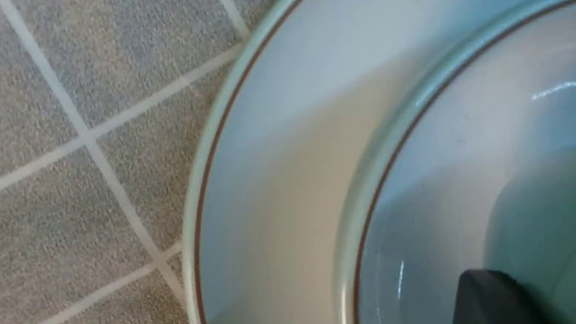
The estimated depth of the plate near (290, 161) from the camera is 16.1 centimetres.
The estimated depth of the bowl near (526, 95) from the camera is 17.2 centimetres.
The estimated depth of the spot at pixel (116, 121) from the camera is 16.0 centimetres.
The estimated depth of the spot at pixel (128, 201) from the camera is 16.3 centimetres.
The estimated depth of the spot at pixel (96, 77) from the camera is 15.7 centimetres.
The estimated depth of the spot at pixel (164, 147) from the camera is 16.3 centimetres.
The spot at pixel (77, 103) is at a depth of 15.7 centimetres.
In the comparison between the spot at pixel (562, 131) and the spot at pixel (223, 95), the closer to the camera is the spot at pixel (223, 95).
